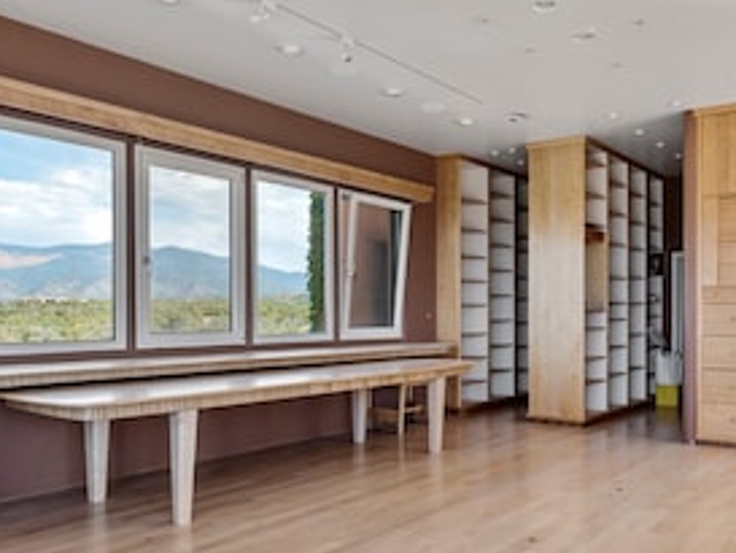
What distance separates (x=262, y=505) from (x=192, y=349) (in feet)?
6.26

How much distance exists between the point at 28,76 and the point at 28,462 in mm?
2519

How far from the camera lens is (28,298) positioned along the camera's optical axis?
5.47 meters

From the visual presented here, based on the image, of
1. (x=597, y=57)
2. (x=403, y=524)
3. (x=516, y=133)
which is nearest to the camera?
(x=403, y=524)

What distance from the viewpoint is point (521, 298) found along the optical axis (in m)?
10.1

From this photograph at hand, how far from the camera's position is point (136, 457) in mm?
5898

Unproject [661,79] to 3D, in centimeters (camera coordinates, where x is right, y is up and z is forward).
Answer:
(236, 157, 589)

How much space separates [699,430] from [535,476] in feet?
6.71

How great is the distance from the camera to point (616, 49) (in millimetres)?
5276

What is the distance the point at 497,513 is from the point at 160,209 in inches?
140

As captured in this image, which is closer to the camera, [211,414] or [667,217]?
[211,414]

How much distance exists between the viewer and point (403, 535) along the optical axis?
13.5 ft

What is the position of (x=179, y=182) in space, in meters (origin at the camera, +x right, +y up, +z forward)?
(-1.44, 0.73, 6.44)

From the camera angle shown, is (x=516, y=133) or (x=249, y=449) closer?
(x=249, y=449)

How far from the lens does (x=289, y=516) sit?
182 inches

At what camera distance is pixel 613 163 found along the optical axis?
8.45 metres

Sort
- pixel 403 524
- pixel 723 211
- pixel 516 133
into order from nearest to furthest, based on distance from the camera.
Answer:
pixel 403 524
pixel 723 211
pixel 516 133

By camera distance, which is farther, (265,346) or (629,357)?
(629,357)

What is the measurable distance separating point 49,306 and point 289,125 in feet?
9.23

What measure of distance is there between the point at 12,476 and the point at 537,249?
17.3 feet

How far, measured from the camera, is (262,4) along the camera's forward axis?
15.6ft

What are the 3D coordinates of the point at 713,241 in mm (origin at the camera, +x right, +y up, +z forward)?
(3100, 314, 6479)

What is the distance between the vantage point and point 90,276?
19.1 feet
